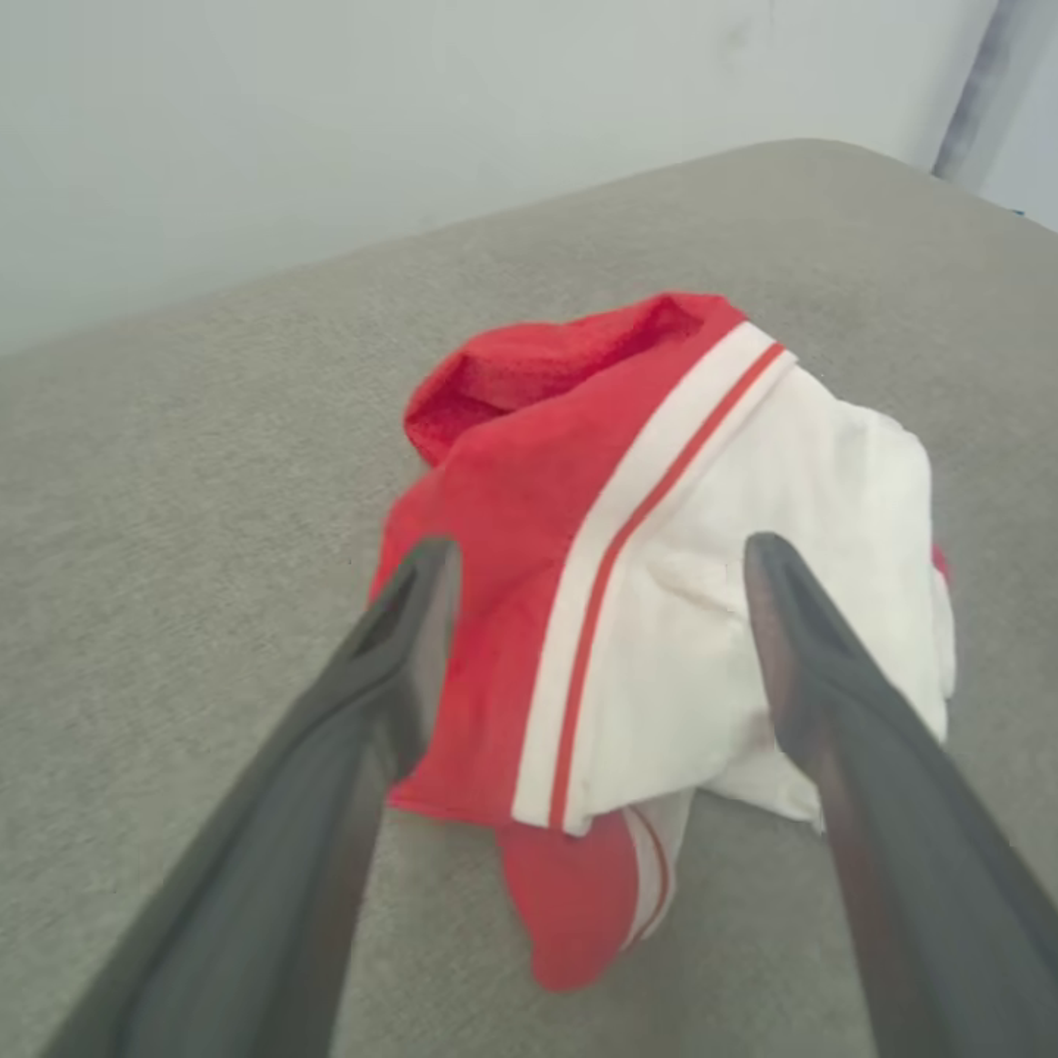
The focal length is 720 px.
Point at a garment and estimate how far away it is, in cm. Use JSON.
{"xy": [629, 435], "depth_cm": 18.5}
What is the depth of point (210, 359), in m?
0.338
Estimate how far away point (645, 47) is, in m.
0.668
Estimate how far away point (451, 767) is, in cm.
17.2
